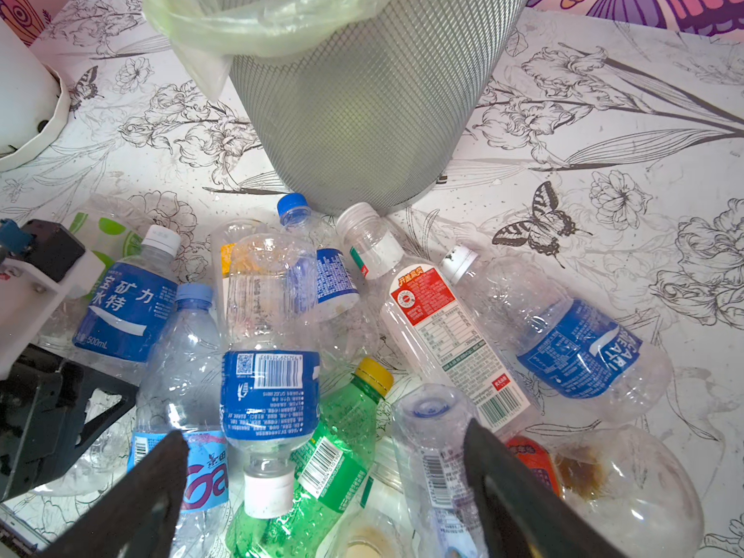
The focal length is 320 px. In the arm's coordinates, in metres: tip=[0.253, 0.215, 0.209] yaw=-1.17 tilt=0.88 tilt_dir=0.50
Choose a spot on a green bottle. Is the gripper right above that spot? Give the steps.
Green bottle: at (335, 459)
Where the gripper would land: (351, 431)
Error right in the image ≈ -0.011 m
Error up in the image ≈ -0.016 m
Image right, in the arm's axes = (cos(yaw), sin(yaw)) = (cos(-1.17), sin(-1.17)) = (0.390, -0.921)
Image up, in the arm's axes = (-sin(yaw), cos(yaw)) = (0.921, 0.390)
Move = error right × image right + error up × image up = -0.011 × (0.390, -0.921) + (-0.016) × (0.921, 0.390) = (-0.019, 0.004) m
New position = tip + move = (0.253, 0.215) + (-0.019, 0.004) = (0.234, 0.219) m
Length of the move = √((-0.019)² + 0.004²) = 0.019 m
Lined up (within 0.02 m)? 0.019 < 0.02, so yes
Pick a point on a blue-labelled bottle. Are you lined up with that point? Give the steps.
Blue-labelled bottle: at (271, 364)
Where the gripper would land: (351, 431)
Error right in the image ≈ -0.045 m
Error up in the image ≈ 0.035 m
Image right, in the arm's axes = (cos(yaw), sin(yaw)) = (cos(-1.17), sin(-1.17)) = (0.390, -0.921)
Image up, in the arm's axes = (-sin(yaw), cos(yaw)) = (0.921, 0.390)
Move = error right × image right + error up × image up = -0.045 × (0.390, -0.921) + 0.035 × (0.921, 0.390) = (0.015, 0.055) m
New position = tip + move = (0.253, 0.215) + (0.015, 0.055) = (0.268, 0.270) m
Length of the move = √(0.015² + 0.055²) = 0.057 m
Lined up (within 0.02 m)? 0.057 ≥ 0.02, so no
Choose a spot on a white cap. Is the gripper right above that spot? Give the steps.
White cap: at (160, 237)
Where the gripper would land: (351, 431)
Error right in the image ≈ -0.186 m
Error up in the image ≈ 0.159 m
Image right, in the arm's axes = (cos(yaw), sin(yaw)) = (cos(-1.17), sin(-1.17)) = (0.390, -0.921)
Image up, in the arm's axes = (-sin(yaw), cos(yaw)) = (0.921, 0.390)
Move = error right × image right + error up × image up = -0.186 × (0.390, -0.921) + 0.159 × (0.921, 0.390) = (0.074, 0.233) m
New position = tip + move = (0.253, 0.215) + (0.074, 0.233) = (0.327, 0.448) m
Length of the move = √(0.074² + 0.233²) = 0.244 m
Lined up (within 0.02 m)? 0.244 ≥ 0.02, so no
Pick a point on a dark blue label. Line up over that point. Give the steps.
Dark blue label: at (588, 348)
Where the gripper would land: (351, 431)
Error right in the image ≈ 0.168 m
Error up in the image ≈ 0.051 m
Image right, in the arm's axes = (cos(yaw), sin(yaw)) = (cos(-1.17), sin(-1.17)) = (0.390, -0.921)
Image up, in the arm's axes = (-sin(yaw), cos(yaw)) = (0.921, 0.390)
Move = error right × image right + error up × image up = 0.168 × (0.390, -0.921) + 0.051 × (0.921, 0.390) = (0.112, -0.135) m
New position = tip + move = (0.253, 0.215) + (0.112, -0.135) = (0.365, 0.080) m
Length of the move = √(0.112² + (-0.135)²) = 0.175 m
Lined up to begin with (within 0.02 m)? 0.175 ≥ 0.02, so no
